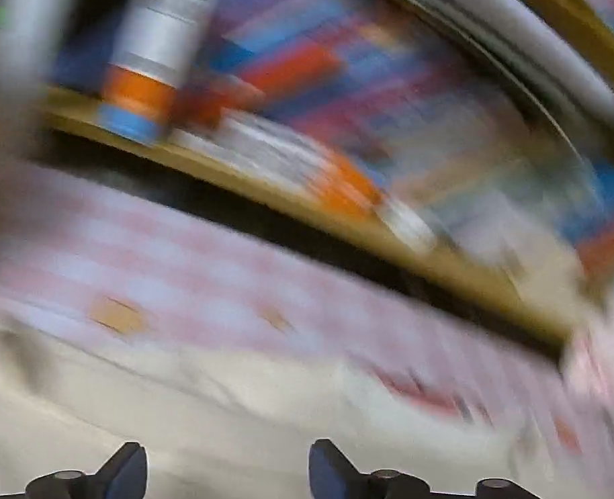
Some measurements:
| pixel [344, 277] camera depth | 45.4 cm |
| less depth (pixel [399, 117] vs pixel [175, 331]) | pixel [175, 331] |
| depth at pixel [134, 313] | 26.5 cm |
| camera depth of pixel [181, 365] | 24.5 cm |
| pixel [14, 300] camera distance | 23.0 cm |
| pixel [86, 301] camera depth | 25.7 cm |
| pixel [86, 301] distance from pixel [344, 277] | 25.1 cm |
